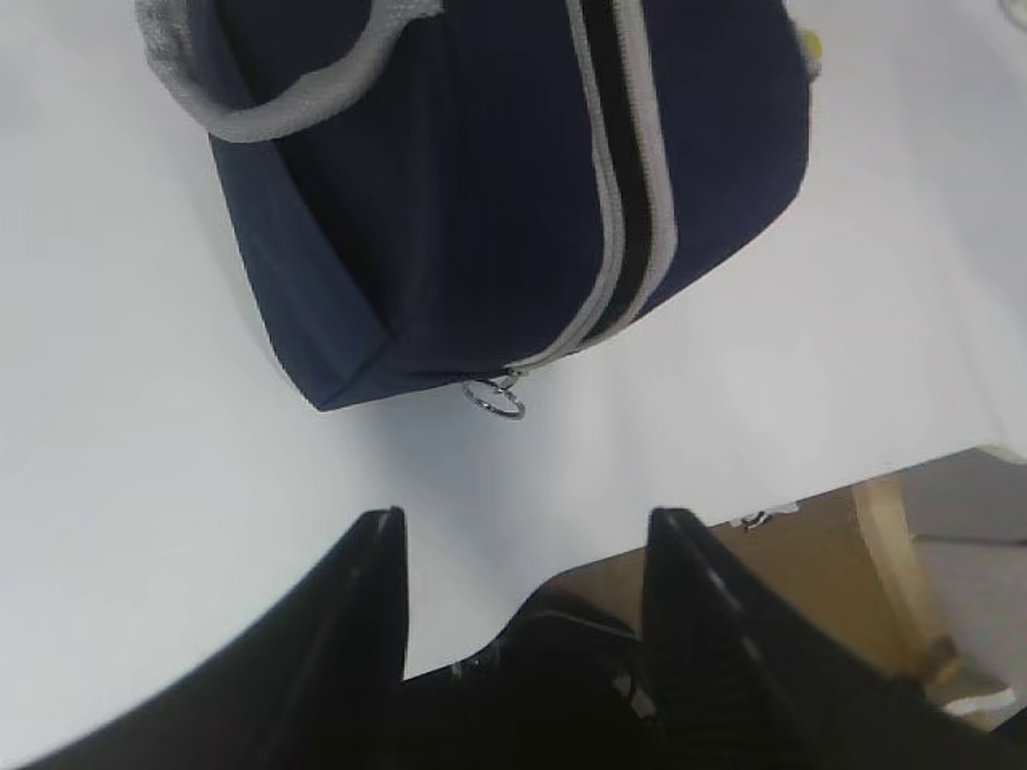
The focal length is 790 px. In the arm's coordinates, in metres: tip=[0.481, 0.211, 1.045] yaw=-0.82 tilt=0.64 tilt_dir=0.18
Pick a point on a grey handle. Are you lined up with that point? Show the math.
Grey handle: at (329, 89)
Going straight down, the gripper lands at: (305, 518)
Gap right in the image ≈ -0.022 m, ignoring height (the point only appears right of the landing spot because of the viewpoint)
Gap up in the image ≈ 0.118 m
Image right, in the arm's axes = (cos(yaw), sin(yaw)) = (cos(-0.82), sin(-0.82)) = (0.682, -0.731)
Image up, in the arm's axes = (-sin(yaw), cos(yaw)) = (0.731, 0.682)
Move = gap right × image right + gap up × image up = -0.022 × (0.682, -0.731) + 0.118 × (0.731, 0.682) = (0.071, 0.097) m
Target = tip + move = (0.481, 0.211) + (0.071, 0.097) = (0.552, 0.308) m
Length of the move = √(0.071² + 0.097²) = 0.120 m
Lined up (within 0.02 m)? 0.120 ≥ 0.02, so no
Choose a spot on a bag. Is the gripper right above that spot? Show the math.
Bag: at (472, 185)
Going straight down, the gripper lands at: (305, 518)
Gap right in the image ≈ 0.014 m
Gap up in the image ≈ 0.094 m
Image right, in the arm's axes = (cos(yaw), sin(yaw)) = (cos(-0.82), sin(-0.82)) = (0.682, -0.731)
Image up, in the arm's axes = (-sin(yaw), cos(yaw)) = (0.731, 0.682)
Move = gap right × image right + gap up × image up = 0.014 × (0.682, -0.731) + 0.094 × (0.731, 0.682) = (0.078, 0.054) m
Target = tip + move = (0.481, 0.211) + (0.078, 0.054) = (0.559, 0.265) m
Length of the move = √(0.078² + 0.054²) = 0.095 m
Lined up (within 0.02 m)? 0.095 ≥ 0.02, so no
